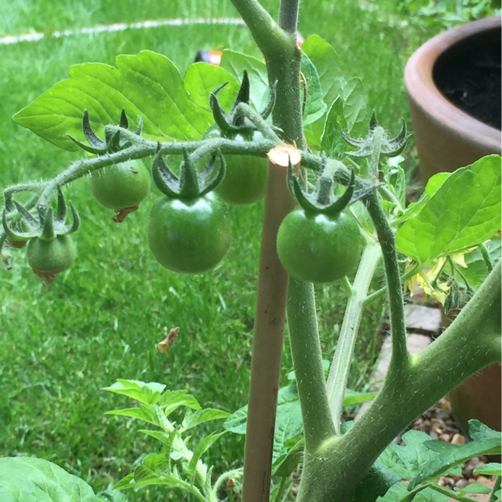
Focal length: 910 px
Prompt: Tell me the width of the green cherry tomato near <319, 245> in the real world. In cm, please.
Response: 2.3 centimeters

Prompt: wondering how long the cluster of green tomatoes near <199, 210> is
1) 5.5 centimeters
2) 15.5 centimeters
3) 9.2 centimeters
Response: 3)

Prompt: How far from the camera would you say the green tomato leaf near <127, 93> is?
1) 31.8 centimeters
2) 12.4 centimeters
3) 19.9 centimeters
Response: 1)

